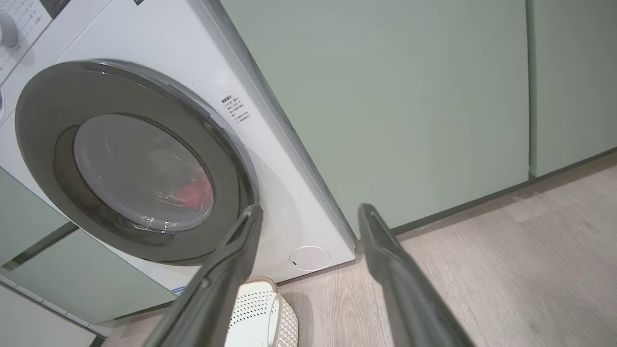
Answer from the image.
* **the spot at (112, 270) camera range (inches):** 30.2
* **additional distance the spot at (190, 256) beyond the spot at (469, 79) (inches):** 8.1
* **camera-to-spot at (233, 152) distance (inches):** 17.8
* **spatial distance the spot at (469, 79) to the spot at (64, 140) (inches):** 31.5
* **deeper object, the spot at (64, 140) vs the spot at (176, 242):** spot at (176, 242)
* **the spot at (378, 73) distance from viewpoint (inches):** 16.2
